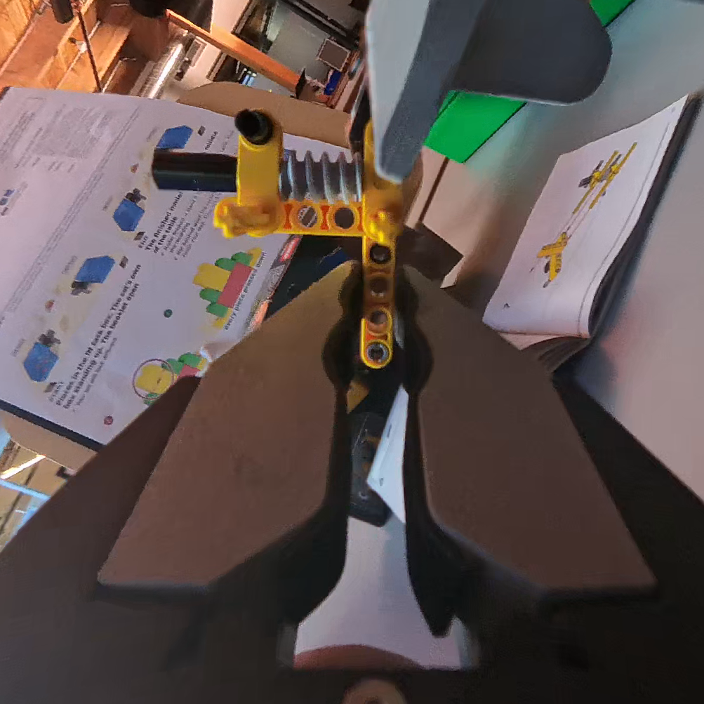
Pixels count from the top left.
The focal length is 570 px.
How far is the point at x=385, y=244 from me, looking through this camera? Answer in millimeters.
122
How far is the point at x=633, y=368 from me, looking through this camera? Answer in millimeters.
208
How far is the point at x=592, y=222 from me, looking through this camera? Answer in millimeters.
270
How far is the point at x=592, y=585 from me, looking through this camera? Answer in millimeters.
64
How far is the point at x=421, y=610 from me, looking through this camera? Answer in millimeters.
271
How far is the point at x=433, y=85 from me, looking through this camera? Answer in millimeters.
86
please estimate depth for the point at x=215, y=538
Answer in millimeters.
72
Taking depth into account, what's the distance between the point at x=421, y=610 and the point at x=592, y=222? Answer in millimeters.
205
